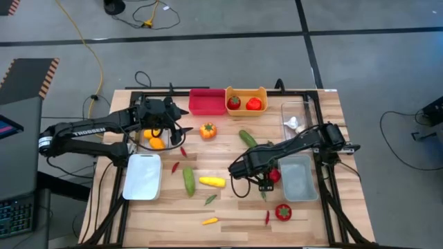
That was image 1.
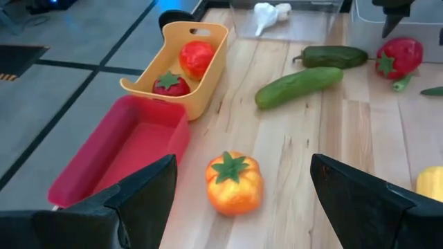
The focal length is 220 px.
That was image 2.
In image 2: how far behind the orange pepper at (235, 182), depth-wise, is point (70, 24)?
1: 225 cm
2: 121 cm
1
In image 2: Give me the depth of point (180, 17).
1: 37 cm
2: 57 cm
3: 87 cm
2
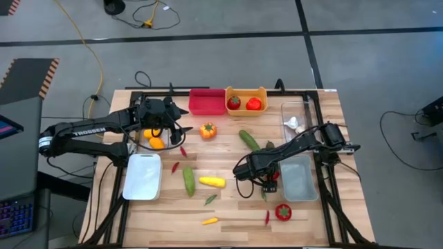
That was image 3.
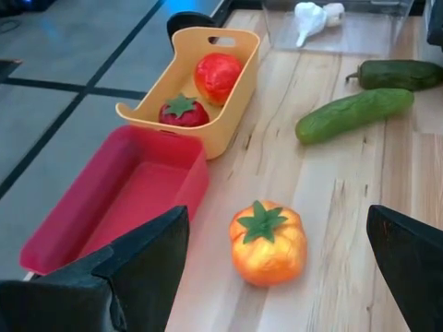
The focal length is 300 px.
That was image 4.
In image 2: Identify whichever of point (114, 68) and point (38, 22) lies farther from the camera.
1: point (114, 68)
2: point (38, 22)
2
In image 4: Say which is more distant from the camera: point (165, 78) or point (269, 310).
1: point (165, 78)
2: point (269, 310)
1
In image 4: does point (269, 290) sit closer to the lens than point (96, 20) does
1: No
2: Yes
2
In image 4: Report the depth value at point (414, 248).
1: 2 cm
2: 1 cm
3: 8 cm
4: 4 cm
3
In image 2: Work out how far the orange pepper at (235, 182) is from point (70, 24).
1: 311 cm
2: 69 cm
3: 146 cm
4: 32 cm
1
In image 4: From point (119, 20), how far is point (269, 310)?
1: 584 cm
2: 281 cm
2
